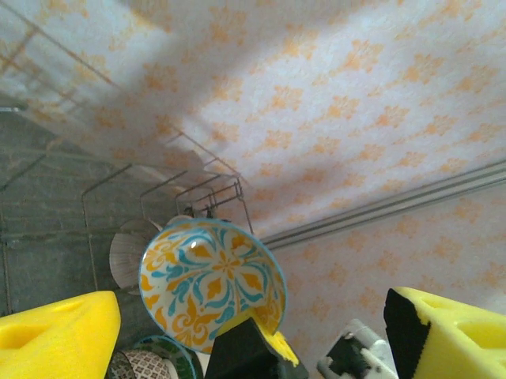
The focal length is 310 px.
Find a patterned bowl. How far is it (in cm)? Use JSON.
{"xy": [206, 272], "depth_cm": 28.8}
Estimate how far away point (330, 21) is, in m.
0.38
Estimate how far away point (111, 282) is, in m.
0.51
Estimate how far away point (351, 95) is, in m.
0.48
